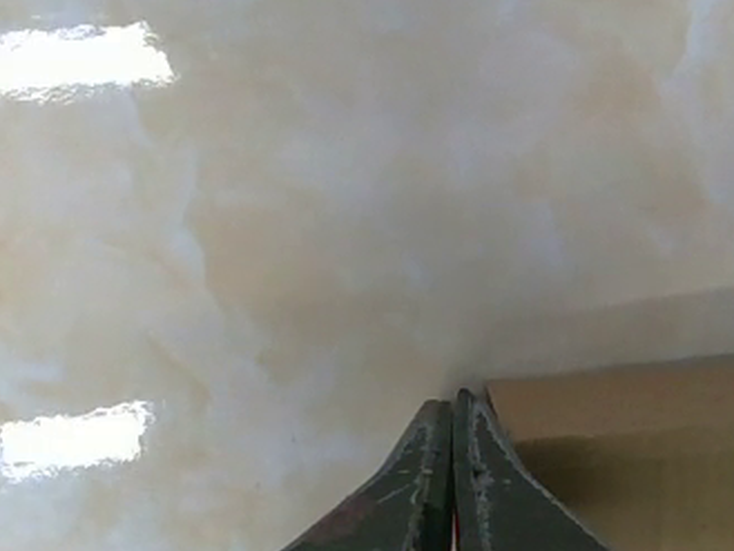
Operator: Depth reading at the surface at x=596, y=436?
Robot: Maybe 5.1 in.
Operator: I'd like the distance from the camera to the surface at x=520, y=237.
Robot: Roughly 5.7 in from the viewpoint.
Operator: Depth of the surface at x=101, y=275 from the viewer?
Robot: Its depth is about 5.5 in.
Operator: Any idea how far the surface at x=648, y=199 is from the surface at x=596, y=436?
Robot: The distance is about 1.7 in.
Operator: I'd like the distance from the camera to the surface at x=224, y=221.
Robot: It's 5.5 in away.
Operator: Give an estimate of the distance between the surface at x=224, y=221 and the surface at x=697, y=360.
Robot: About 3.4 in, straight-line.
